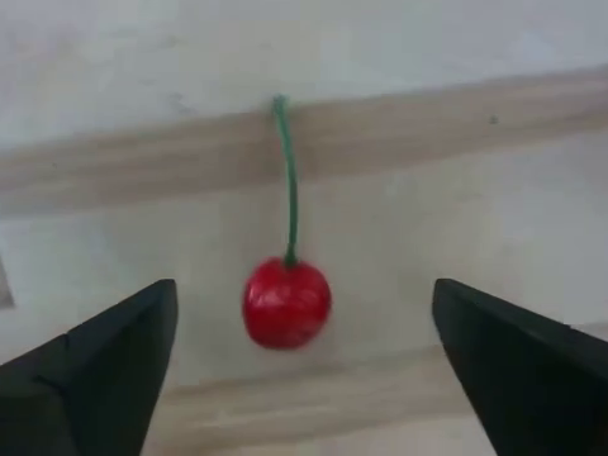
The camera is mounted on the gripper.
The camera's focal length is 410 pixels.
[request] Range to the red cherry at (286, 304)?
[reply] About 9.7 centimetres.
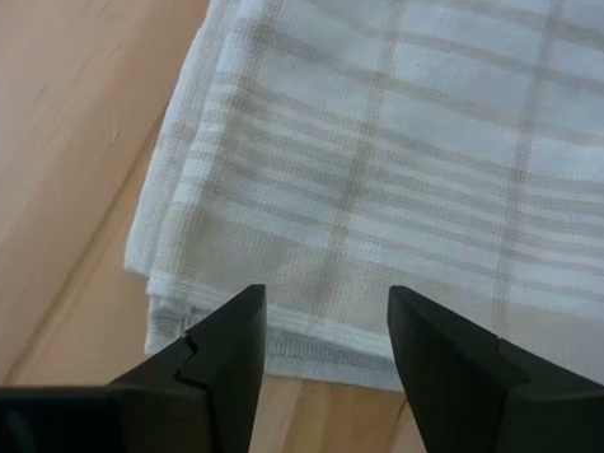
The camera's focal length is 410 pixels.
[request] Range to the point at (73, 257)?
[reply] About 16.4 centimetres.
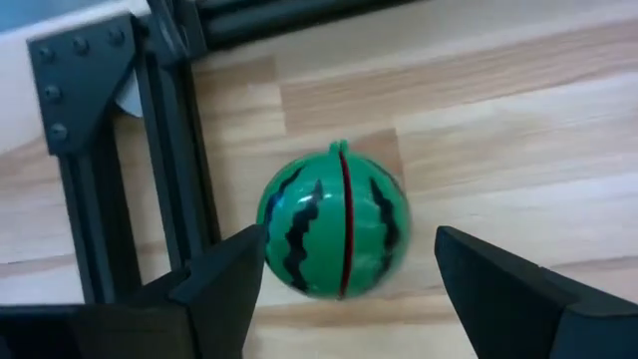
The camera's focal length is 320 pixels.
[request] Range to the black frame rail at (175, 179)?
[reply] About 16.3 centimetres.
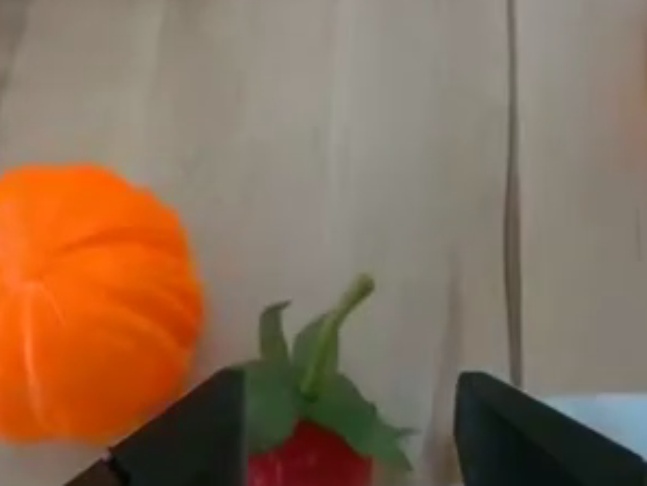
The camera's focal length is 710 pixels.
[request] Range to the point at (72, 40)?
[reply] About 17.3 centimetres.
